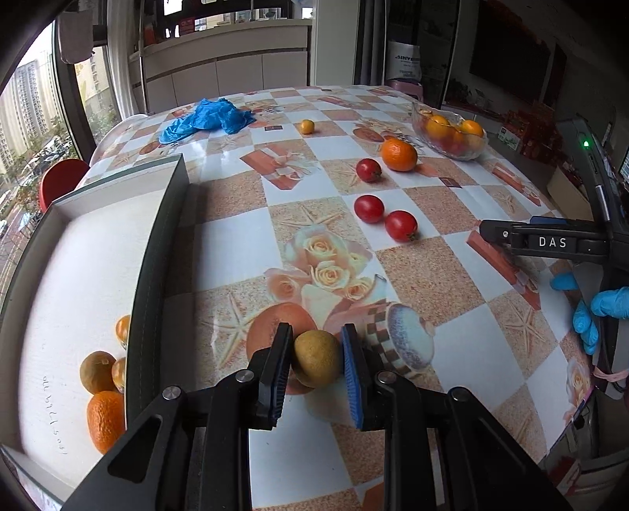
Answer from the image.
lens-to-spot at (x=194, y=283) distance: 15 cm
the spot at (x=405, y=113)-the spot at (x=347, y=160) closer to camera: the spot at (x=347, y=160)
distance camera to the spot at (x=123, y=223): 18 cm
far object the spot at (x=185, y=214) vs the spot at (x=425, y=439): the spot at (x=185, y=214)
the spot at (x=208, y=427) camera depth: 5 cm
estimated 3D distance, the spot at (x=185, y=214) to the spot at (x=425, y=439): 22 cm
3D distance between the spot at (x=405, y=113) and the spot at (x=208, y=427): 54 cm
